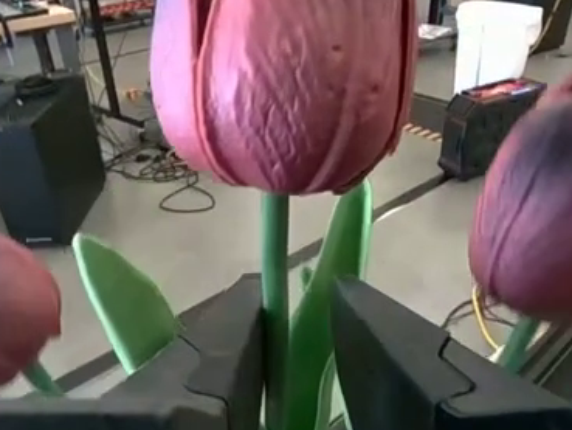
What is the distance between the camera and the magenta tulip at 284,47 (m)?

0.077 m, roughly.

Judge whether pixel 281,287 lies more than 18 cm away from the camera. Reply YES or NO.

NO.

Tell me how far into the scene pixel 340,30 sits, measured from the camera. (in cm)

Pixel 340,30 sits about 7.7 cm away.

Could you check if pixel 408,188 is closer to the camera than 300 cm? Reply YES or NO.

YES.

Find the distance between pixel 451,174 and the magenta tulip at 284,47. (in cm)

My estimate is 251.2 cm.

